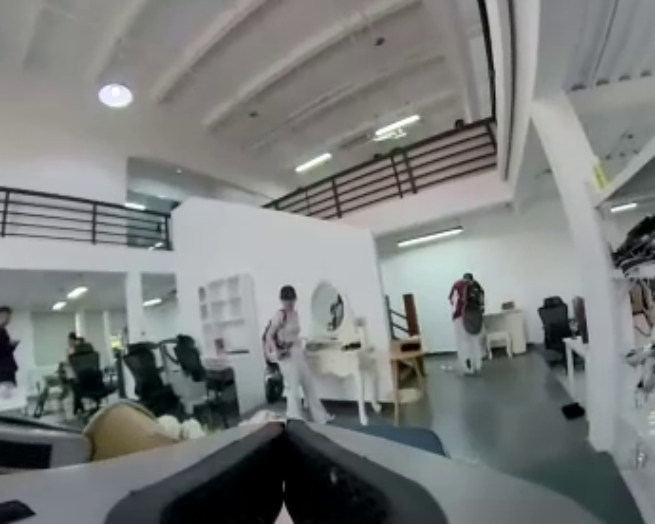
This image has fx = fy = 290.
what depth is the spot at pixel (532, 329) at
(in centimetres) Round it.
Around 441 centimetres
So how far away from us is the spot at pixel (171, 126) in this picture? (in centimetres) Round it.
Around 595 centimetres
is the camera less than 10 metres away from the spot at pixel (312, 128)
Yes
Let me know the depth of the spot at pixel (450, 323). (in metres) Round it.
Around 5.10 metres
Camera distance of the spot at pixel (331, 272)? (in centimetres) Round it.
Around 341 centimetres
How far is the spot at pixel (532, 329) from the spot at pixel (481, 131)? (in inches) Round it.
Around 129 inches
